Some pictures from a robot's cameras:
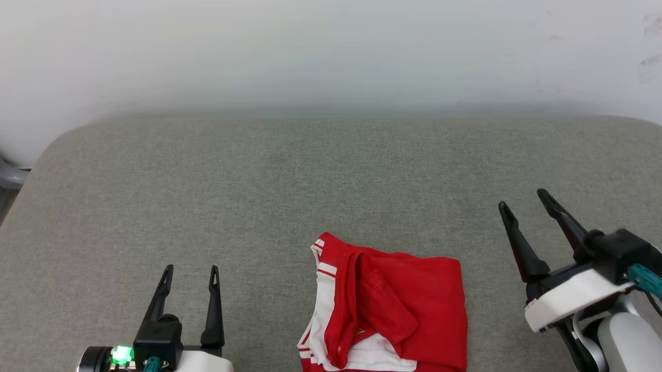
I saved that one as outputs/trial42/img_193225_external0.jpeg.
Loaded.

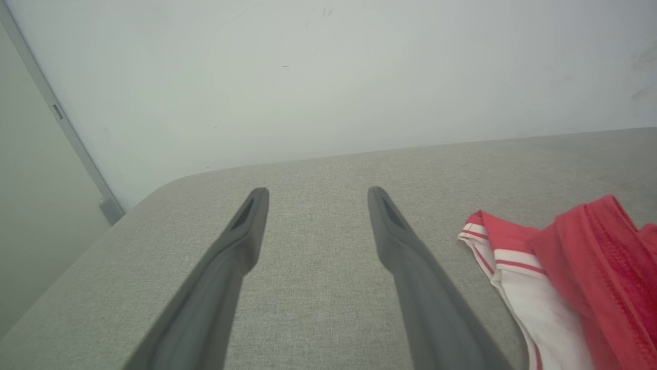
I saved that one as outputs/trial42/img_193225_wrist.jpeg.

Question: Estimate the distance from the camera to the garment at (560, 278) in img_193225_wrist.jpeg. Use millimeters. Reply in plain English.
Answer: The camera is 173 millimetres from the garment at (560, 278) in img_193225_wrist.jpeg.

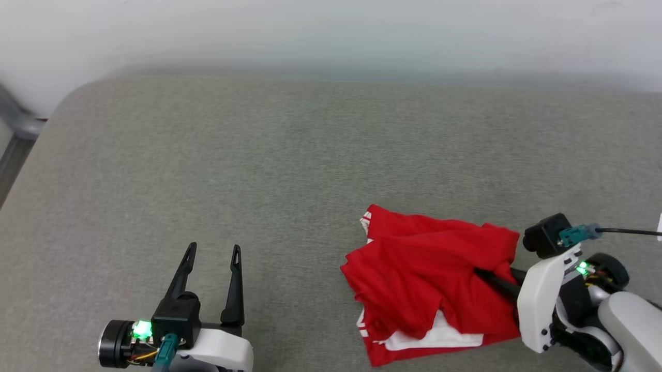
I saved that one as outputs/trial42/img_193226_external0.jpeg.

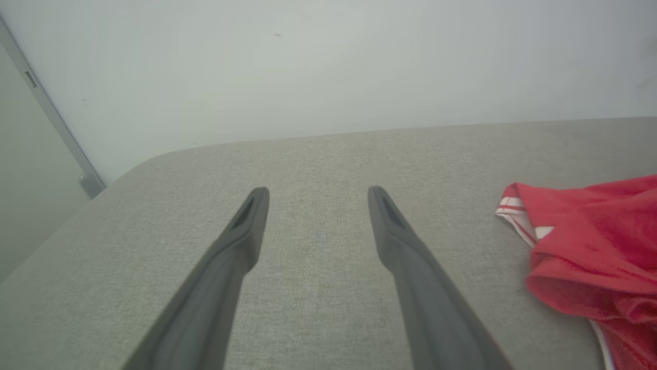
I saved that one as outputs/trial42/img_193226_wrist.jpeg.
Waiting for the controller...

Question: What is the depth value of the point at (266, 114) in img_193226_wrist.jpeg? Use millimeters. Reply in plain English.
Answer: Roughly 613 millimetres.

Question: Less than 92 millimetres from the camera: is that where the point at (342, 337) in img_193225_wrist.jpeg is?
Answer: No

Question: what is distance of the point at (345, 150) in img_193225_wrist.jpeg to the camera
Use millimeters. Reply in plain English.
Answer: Around 660 millimetres.

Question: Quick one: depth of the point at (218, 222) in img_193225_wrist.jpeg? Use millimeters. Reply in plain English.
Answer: Its depth is about 336 millimetres.

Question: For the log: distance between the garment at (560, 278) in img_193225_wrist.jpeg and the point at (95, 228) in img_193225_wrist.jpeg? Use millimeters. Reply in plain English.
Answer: About 1016 millimetres, straight-line.

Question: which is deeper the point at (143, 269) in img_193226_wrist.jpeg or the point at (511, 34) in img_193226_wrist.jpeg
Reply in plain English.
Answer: The point at (511, 34) in img_193226_wrist.jpeg is deeper.

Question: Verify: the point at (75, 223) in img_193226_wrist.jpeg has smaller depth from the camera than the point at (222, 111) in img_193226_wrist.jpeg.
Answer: Yes

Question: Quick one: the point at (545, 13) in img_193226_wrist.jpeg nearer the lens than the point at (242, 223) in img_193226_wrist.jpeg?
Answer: No

